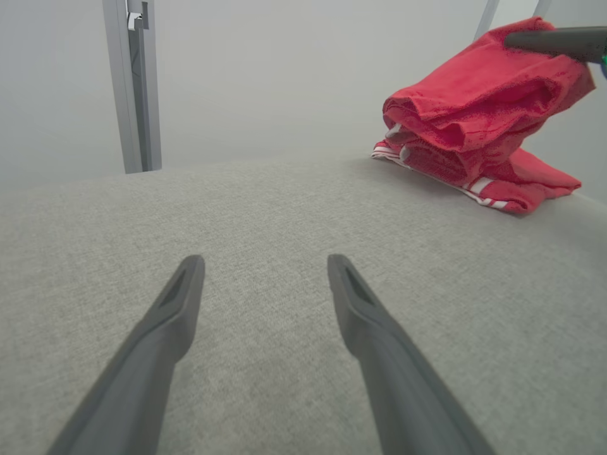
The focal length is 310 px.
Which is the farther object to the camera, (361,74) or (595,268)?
(361,74)

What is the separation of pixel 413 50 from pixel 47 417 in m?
1.02

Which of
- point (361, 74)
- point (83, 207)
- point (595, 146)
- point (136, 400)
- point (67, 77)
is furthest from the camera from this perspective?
point (595, 146)

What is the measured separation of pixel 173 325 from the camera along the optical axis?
69 mm

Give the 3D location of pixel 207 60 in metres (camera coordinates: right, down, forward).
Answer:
(-0.168, -0.293, 0.538)

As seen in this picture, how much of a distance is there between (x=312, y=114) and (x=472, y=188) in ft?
1.71

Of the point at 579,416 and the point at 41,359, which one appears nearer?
the point at 41,359

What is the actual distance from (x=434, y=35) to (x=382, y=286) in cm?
97.0

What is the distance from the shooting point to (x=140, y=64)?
1.556 ft

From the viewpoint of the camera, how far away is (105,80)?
1.467ft

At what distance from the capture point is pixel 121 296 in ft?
0.42

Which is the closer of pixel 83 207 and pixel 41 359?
pixel 41 359

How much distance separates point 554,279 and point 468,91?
0.555ft

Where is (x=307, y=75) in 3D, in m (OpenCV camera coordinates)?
(0.008, -0.330, 0.690)

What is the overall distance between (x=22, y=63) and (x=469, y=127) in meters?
0.54

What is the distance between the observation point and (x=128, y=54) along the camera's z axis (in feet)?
1.50

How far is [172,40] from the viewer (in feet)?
1.60

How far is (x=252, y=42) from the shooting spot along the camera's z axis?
575 mm

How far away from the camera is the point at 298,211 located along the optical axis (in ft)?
0.74

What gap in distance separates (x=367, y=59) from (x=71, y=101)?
64.7cm

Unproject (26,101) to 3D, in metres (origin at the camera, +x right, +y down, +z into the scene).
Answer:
(-0.384, -0.178, 0.392)

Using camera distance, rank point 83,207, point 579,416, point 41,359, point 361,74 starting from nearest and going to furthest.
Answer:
point 41,359
point 579,416
point 83,207
point 361,74

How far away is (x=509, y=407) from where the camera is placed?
0.12 m
